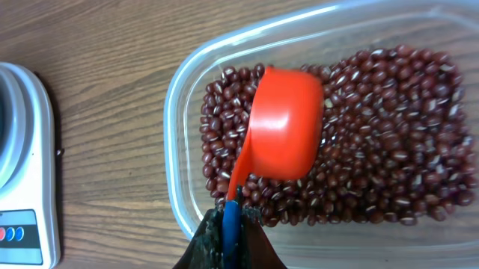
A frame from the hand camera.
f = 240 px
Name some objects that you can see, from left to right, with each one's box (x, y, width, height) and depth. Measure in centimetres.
white kitchen scale: [0, 63, 60, 206], 23.7 cm
clear plastic container: [164, 0, 315, 268], 17.1 cm

